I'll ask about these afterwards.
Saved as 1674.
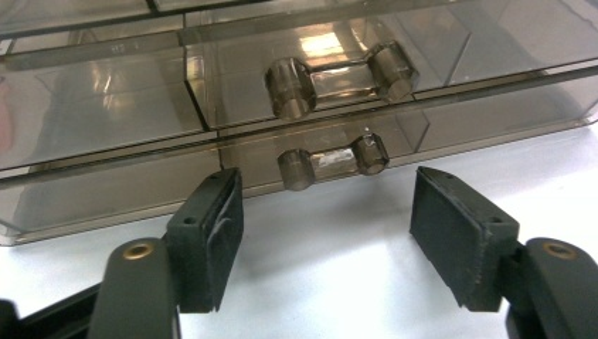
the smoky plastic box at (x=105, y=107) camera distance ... 7 cm
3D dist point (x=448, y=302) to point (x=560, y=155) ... 8 cm
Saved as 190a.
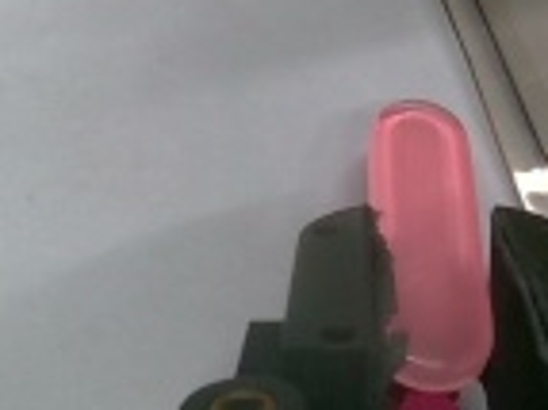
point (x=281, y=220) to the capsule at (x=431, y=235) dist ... 4 cm
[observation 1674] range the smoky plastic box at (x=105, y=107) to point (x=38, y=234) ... 7 cm
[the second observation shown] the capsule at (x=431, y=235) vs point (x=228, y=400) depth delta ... 2 cm
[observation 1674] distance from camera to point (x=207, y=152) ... 9 cm
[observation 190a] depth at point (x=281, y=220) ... 13 cm
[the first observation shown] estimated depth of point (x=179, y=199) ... 11 cm
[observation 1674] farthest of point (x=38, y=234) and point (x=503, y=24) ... Point (x=38, y=234)
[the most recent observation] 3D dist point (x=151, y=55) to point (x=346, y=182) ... 4 cm
